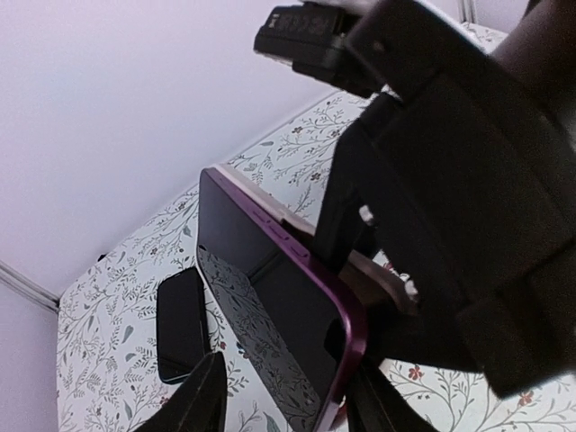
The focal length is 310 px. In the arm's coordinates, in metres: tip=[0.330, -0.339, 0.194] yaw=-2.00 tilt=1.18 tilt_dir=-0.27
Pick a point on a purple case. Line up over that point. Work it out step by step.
Purple case: at (351, 310)
Where the gripper would land: (290, 369)
Gap right in the image ≈ 0.027 m
Gap up in the image ≈ 0.008 m
Image right, in the arm's axes = (cos(yaw), sin(yaw)) = (cos(-2.00), sin(-2.00)) = (-0.416, -0.909)
Image up, in the arm's axes = (-sin(yaw), cos(yaw)) = (0.909, -0.416)
Move = gap right × image right + gap up × image up = 0.027 × (-0.416, -0.909) + 0.008 × (0.909, -0.416) = (-0.004, -0.028) m
Target = tip + move = (0.330, -0.339) + (-0.004, -0.028) = (0.326, -0.367) m
Length of the move = √((-0.004)² + (-0.028)²) = 0.028 m
Lined up already (within 0.02 m)? 0.028 ≥ 0.02, so no
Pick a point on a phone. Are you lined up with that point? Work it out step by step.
Phone: at (183, 344)
Where the gripper would land: (290, 369)
Gap right in the image ≈ -0.203 m
Gap up in the image ≈ 0.072 m
Image right, in the arm's axes = (cos(yaw), sin(yaw)) = (cos(-2.00), sin(-2.00)) = (-0.416, -0.909)
Image up, in the arm's axes = (-sin(yaw), cos(yaw)) = (0.909, -0.416)
Move = gap right × image right + gap up × image up = -0.203 × (-0.416, -0.909) + 0.072 × (0.909, -0.416) = (0.150, 0.155) m
Target = tip + move = (0.330, -0.339) + (0.150, 0.155) = (0.480, -0.184) m
Length of the move = √(0.150² + 0.155²) = 0.216 m
Lined up (within 0.02 m)? 0.216 ≥ 0.02, so no
